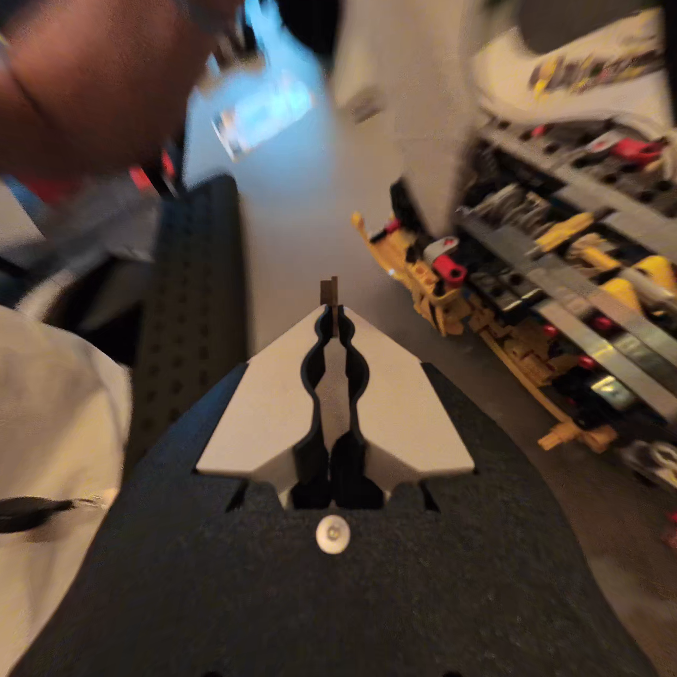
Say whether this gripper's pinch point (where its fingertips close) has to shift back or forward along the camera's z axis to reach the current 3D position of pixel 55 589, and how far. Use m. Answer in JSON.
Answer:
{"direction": "forward", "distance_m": 0.021}

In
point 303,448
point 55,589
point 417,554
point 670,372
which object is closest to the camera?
point 417,554

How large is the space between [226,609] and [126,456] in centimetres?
20.7

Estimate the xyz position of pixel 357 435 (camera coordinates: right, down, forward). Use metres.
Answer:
(0.005, 0.024, 0.071)

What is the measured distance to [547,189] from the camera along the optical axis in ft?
0.467

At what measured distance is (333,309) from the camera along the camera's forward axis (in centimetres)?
14.2

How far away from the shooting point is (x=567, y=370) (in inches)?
5.28

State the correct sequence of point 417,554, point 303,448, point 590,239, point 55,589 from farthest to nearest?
point 55,589 → point 590,239 → point 303,448 → point 417,554

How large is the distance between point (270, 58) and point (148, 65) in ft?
1.215

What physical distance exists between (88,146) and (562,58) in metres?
0.430

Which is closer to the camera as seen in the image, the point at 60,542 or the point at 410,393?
the point at 410,393

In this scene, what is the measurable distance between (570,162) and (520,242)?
5.2 centimetres

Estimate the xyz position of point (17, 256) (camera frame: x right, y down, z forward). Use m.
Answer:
(-2.172, -0.556, 1.920)

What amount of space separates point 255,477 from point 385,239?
0.473 ft

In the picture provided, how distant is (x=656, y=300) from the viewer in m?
0.103

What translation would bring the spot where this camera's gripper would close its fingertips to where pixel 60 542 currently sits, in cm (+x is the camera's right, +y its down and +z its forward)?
(-18.1, 14.9, 3.4)

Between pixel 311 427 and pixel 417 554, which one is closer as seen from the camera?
pixel 417 554

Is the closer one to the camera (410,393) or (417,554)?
(417,554)

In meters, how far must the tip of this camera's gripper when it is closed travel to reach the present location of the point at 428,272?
0.050

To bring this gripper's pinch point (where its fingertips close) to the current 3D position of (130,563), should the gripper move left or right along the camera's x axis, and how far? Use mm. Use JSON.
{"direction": "left", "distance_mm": 35}

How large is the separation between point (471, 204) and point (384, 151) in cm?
17.3

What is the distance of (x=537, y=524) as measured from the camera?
0.054 meters

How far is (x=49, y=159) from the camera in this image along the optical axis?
0.249 metres

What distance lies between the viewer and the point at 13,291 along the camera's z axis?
5.981ft

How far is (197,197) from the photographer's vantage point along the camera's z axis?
0.311 m

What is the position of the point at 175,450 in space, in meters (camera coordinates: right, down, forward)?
(-0.039, 0.027, 0.068)

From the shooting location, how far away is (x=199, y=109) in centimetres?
47.3
